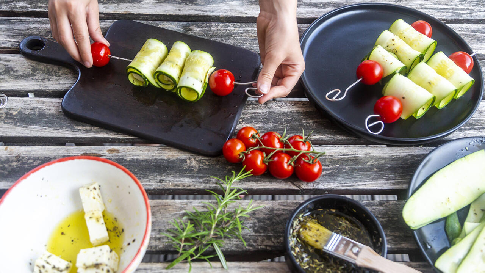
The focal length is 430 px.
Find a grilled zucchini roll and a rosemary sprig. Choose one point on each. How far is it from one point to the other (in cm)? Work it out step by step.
Grilled zucchini roll: at (409, 96), depth ≈ 66.0 cm
Rosemary sprig: at (211, 224), depth ≈ 56.9 cm
Gap across the image ≈ 34.4 cm
Depth gap = 66.0 − 56.9 = 9.1 cm
Straight-line distance = √(gap across the image² + depth gap²) = √(34.4² + 9.1²) = 35.6 cm
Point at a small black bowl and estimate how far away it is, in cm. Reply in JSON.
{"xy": [343, 209], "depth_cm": 57.5}
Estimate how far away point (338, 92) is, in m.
0.709
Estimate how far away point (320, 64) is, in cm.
74.3
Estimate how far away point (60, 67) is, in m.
0.730
